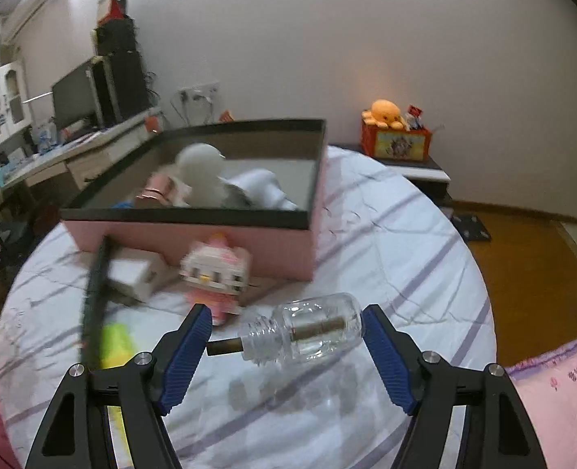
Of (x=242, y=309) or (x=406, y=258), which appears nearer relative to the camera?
(x=242, y=309)

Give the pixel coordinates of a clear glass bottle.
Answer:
(314, 331)

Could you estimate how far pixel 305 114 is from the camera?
1176 mm

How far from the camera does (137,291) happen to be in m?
0.16

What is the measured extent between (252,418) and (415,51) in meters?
1.43

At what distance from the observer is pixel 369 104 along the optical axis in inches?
43.62

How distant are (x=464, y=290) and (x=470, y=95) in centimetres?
144.1

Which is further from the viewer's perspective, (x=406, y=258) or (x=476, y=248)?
(x=476, y=248)

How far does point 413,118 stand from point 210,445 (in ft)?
4.52

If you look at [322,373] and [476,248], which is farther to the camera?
[476,248]

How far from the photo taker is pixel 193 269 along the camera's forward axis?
0.15 meters

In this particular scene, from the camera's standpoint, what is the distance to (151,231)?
0.17 m

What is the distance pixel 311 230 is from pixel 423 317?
9.3 cm

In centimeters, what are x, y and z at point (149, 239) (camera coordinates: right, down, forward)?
(-11.1, 0.3, 17.8)

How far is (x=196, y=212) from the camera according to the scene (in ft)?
0.52

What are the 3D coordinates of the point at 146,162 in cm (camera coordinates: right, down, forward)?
(-22.0, -11.5, 33.7)

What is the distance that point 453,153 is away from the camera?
119.3 centimetres

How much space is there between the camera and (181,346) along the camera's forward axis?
0.254 feet
